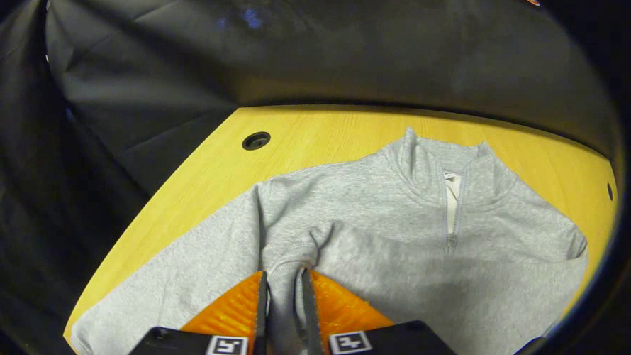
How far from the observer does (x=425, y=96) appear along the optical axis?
34.9 cm

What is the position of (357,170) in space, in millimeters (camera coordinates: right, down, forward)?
(53, -9, 280)

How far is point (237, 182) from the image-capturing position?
0.335 m

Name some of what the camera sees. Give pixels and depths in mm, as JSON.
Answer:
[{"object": "grey zip-neck sweatshirt", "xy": [394, 231], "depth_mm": 217}, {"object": "yellow wooden table", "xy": [323, 128], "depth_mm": 393}]

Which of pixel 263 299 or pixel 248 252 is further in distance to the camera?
pixel 248 252

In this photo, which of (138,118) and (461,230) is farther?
(138,118)

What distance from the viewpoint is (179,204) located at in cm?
31.7

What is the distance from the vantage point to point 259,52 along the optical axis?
33.2 centimetres

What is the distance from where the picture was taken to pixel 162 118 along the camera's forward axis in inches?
17.08

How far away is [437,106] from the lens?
36.0cm

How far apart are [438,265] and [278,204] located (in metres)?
0.187

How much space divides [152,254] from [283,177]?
22.7 cm

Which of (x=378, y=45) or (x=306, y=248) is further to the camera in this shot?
(x=378, y=45)

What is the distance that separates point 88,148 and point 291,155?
63.8cm

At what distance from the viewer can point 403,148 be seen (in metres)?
0.290

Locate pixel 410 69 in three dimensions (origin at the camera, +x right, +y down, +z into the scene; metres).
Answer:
(0.165, -0.199, 0.315)

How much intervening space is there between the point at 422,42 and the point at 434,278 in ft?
1.168

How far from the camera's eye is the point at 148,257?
23.8 centimetres
